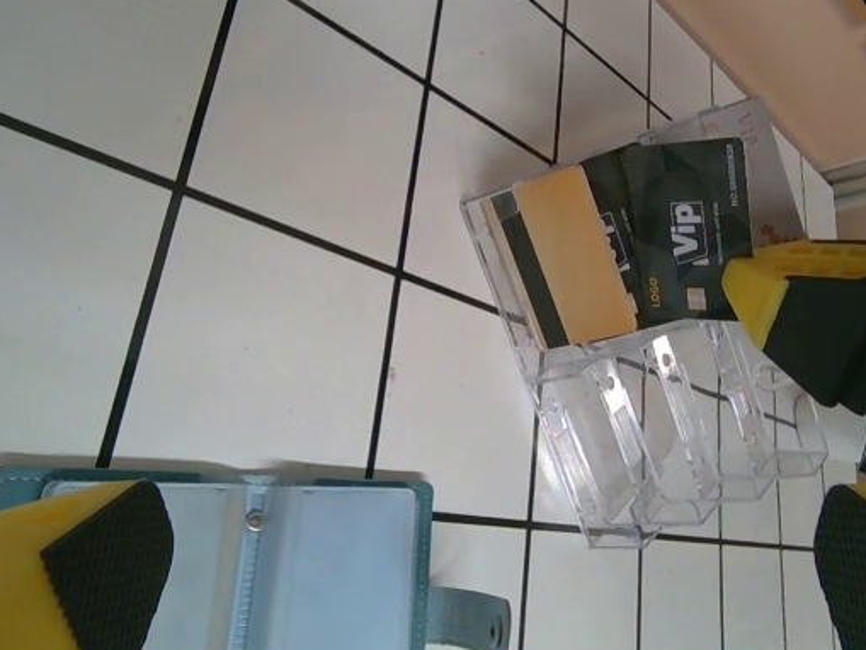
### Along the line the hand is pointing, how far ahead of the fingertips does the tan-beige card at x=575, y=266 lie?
22.9 cm

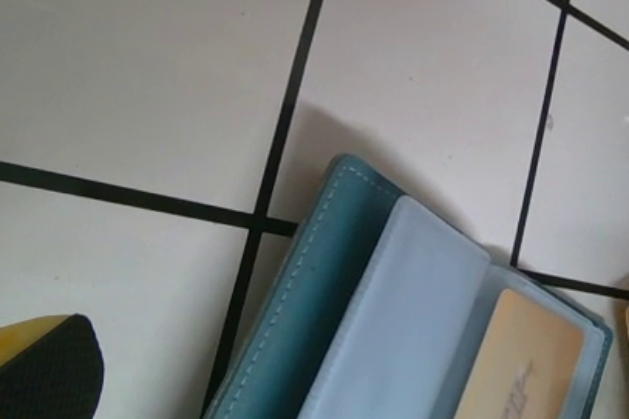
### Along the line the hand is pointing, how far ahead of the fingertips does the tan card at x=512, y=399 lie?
6.9 cm

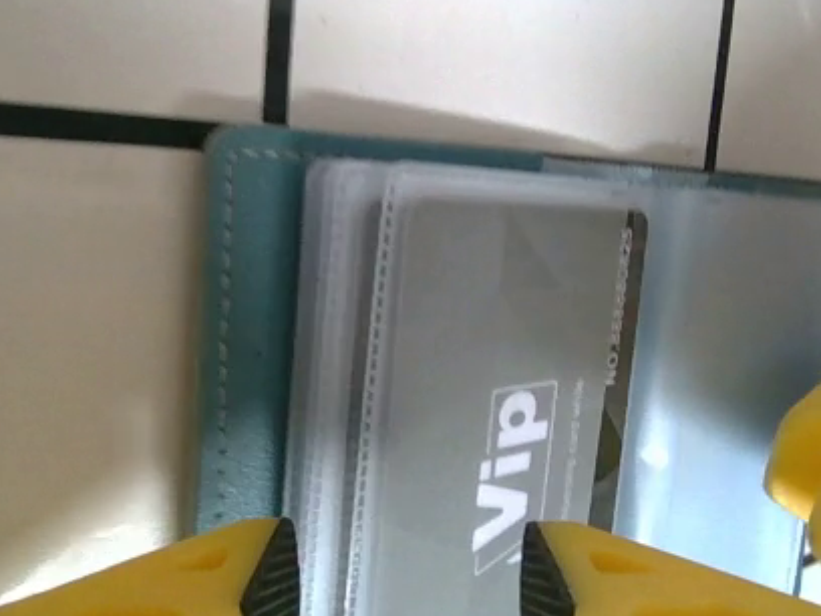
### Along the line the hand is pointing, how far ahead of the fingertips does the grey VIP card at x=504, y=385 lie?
3.4 cm

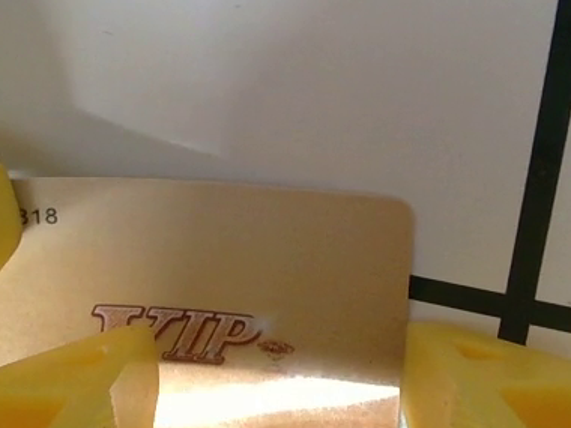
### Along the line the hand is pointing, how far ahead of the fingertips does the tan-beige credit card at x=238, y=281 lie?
0.8 cm

